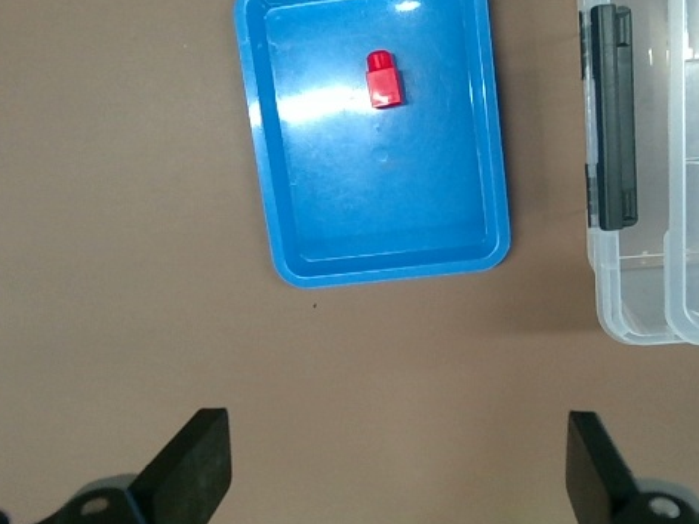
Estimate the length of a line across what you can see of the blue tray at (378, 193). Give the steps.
Actual size ≈ 26.2 cm
Edges: (254, 133), (497, 108)
Size in pixels = √((497 - 254)² + (133 - 108)²) = 244 px
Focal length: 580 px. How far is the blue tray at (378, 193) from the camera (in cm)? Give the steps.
Depth = focal length · actual size / size in pixels = 580 · 26.2 / 244 = 62.3 cm
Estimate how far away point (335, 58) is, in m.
0.623
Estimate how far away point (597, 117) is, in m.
0.456
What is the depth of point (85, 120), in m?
0.643
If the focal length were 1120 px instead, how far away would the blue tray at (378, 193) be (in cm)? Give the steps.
Depth = focal length · actual size / size in pixels = 1120 · 26.2 / 244 = 120.3 cm
